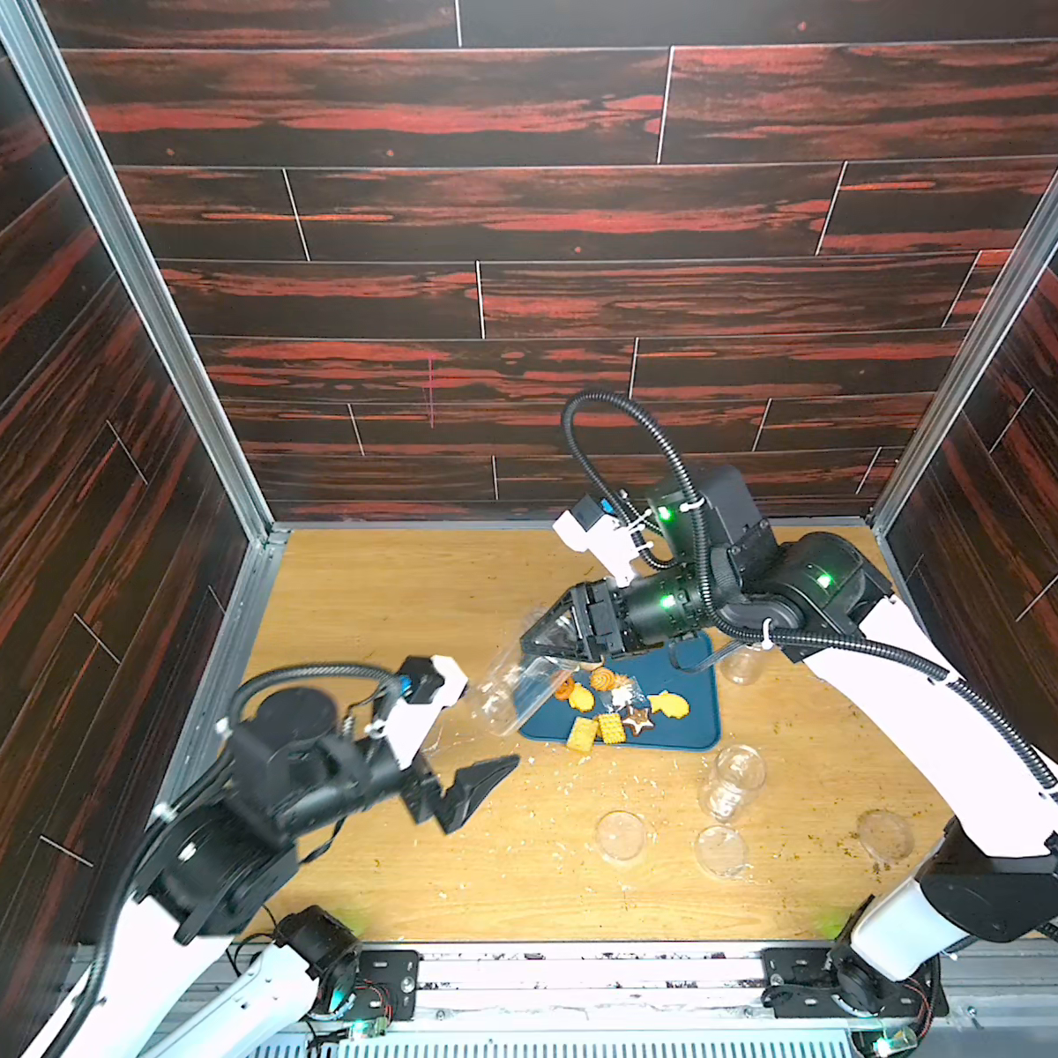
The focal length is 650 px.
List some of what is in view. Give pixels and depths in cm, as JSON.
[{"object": "clear round jar lid", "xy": [892, 843], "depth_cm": 85.6}]
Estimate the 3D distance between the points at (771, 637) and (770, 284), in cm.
65.8
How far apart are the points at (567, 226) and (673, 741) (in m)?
0.719
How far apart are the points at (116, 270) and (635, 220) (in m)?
0.684
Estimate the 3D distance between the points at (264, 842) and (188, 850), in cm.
5.4
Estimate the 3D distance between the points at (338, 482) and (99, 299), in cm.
44.4
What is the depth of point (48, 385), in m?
0.730
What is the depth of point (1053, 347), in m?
0.842
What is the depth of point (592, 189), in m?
0.790
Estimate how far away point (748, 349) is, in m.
0.958
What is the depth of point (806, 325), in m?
0.926
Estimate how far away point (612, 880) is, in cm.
82.9
